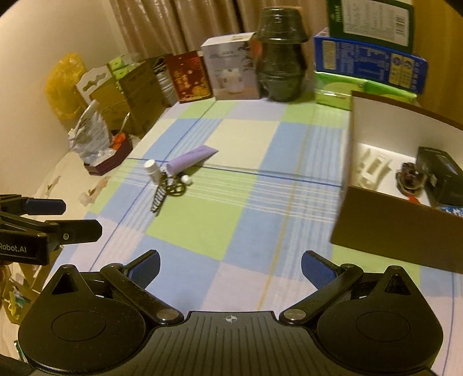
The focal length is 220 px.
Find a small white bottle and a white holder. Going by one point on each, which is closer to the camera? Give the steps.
Small white bottle: at (152, 171), depth ≈ 39.9 cm
White holder: at (373, 168), depth ≈ 30.1 cm
Compare the depths: 30.1 < 39.9
Closer: white holder
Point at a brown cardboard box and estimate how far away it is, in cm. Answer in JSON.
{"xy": [385, 217], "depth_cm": 18.8}
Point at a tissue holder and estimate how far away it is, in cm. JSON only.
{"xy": [95, 145], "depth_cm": 99.3}
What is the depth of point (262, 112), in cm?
50.9
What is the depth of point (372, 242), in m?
0.228
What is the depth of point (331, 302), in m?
0.063
